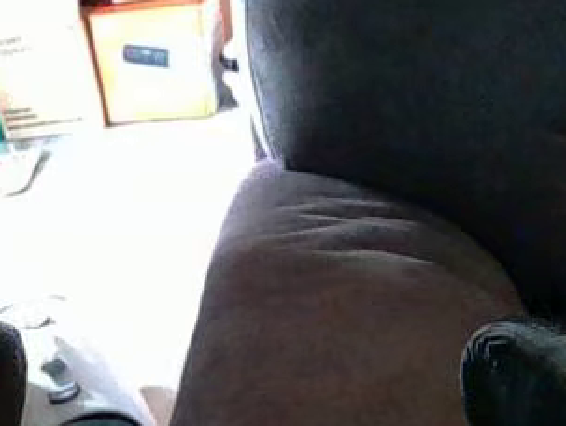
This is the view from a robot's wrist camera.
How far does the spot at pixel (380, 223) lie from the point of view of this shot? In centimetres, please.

65.6 cm.

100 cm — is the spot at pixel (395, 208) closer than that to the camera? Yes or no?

Yes.

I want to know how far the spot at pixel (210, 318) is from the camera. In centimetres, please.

55.5 cm.

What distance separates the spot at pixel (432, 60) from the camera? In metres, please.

0.693 m.

